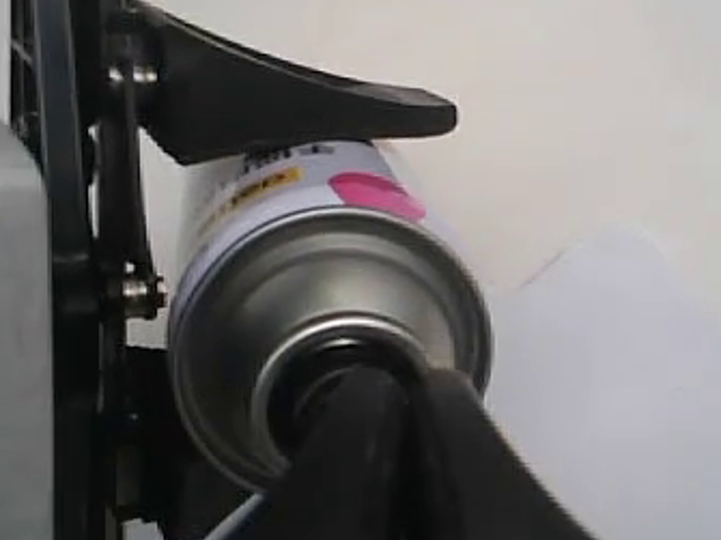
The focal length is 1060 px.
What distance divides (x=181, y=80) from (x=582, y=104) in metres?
0.22

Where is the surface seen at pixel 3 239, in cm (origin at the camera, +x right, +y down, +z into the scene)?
(-4.7, -0.4, 14.1)

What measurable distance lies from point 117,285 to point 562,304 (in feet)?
0.62

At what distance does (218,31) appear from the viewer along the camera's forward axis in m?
0.52

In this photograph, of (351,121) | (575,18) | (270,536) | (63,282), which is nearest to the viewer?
(270,536)

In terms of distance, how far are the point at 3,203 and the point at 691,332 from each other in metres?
0.26

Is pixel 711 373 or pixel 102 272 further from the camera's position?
pixel 711 373

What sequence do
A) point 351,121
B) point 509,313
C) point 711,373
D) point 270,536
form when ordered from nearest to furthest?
point 270,536 < point 351,121 < point 711,373 < point 509,313

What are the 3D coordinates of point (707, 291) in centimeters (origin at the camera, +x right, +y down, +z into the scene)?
(11.4, 0.7, 34.8)

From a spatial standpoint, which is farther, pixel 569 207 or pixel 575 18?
pixel 575 18

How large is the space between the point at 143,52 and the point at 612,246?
0.20 m

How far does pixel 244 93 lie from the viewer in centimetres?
23.1

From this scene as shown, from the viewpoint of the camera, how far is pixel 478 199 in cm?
40.6

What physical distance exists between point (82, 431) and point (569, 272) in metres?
0.20

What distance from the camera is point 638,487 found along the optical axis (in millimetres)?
325

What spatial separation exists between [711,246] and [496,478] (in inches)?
11.30

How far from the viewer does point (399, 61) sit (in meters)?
0.46

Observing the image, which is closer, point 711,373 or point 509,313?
point 711,373

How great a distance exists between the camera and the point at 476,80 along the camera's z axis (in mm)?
437

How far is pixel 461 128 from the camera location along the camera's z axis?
1.405 feet

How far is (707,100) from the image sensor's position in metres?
0.39

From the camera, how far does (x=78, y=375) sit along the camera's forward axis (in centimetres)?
22.1

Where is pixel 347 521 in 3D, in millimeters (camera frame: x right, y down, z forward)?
(-1, 20, 84)
